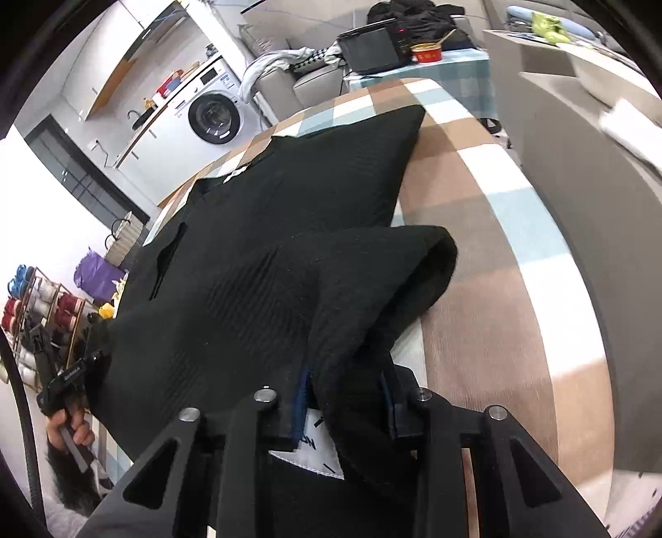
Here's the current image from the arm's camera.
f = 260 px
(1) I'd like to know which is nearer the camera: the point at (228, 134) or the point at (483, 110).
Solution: The point at (483, 110)
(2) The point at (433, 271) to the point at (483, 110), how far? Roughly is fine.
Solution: 42 inches
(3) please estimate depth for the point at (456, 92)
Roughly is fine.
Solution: 27 inches
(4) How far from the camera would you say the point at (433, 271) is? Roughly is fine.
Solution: 5 inches
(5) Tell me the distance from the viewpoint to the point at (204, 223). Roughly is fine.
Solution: 12 inches
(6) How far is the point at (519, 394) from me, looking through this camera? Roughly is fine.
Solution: 4 inches
